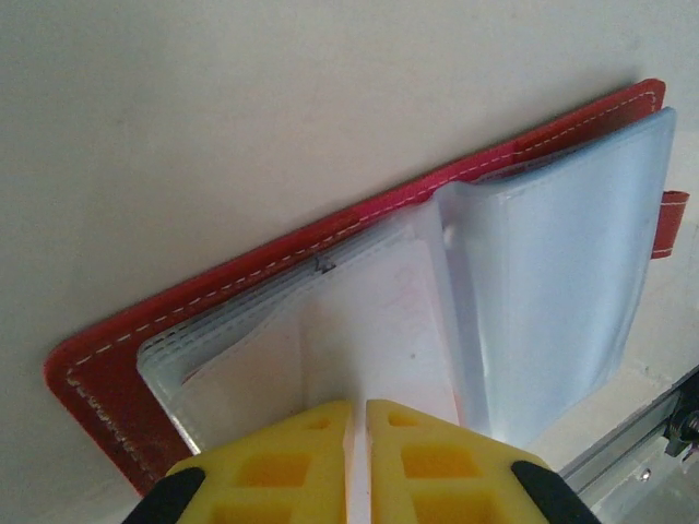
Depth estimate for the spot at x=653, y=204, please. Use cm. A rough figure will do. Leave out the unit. 12
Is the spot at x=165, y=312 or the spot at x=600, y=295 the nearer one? spot at x=165, y=312
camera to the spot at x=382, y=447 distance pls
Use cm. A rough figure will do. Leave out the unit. 7
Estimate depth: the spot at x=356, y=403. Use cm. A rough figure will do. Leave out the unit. 9
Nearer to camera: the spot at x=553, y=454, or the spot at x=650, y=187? spot at x=650, y=187
